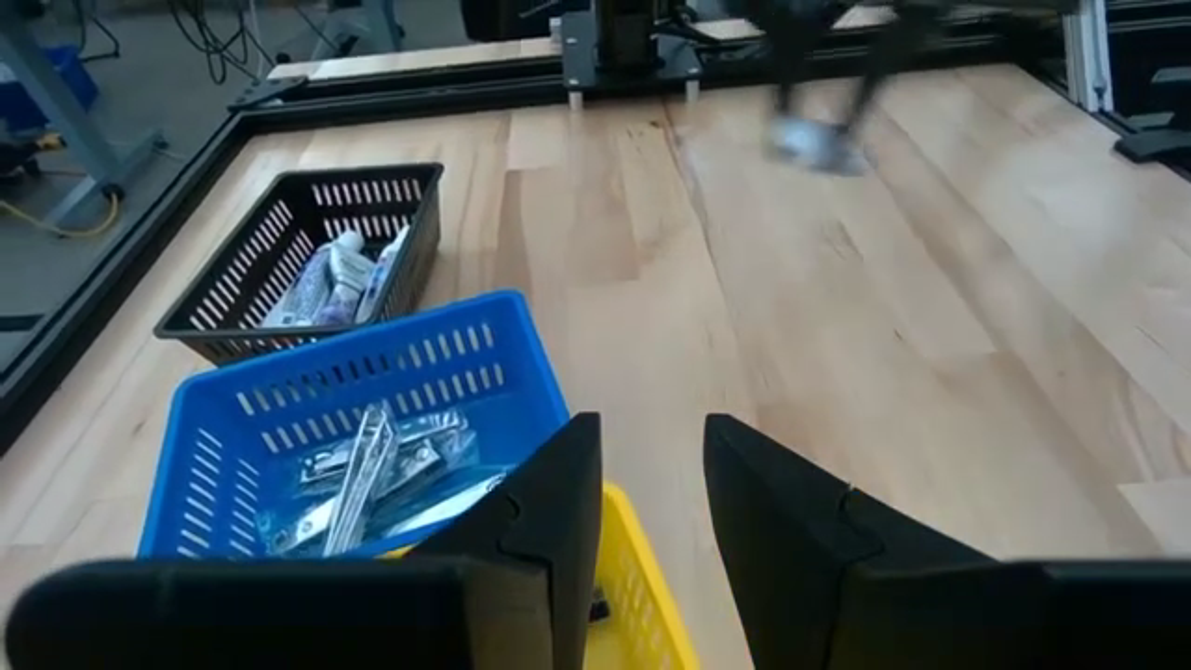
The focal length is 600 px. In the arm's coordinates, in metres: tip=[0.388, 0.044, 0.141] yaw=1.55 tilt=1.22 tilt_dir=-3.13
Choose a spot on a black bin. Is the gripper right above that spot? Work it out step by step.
Black bin: pixel (298, 242)
Spot straight below the gripper: (667, 648)
Offset right in the image ≈ -0.220 m
Offset up in the image ≈ 0.268 m
Image right, in the arm's axes = (cos(yaw), sin(yaw)) = (cos(1.55), sin(1.55)) = (0.021, 1.000)
Image up, in the arm's axes = (-sin(yaw), cos(yaw)) = (-1.000, 0.021)
Move = offset right · image right + offset up · image up = -0.220 · (0.021, 1.000) + 0.268 · (-1.000, 0.021) = (-0.273, -0.214) m
New position = tip + move = (0.388, 0.044) + (-0.273, -0.214) = (0.115, -0.170) m
Distance to move = √((-0.273)² + (-0.214)²) = 0.347 m
Lined up (within 0.02 m)? 0.347 ≥ 0.02, so no
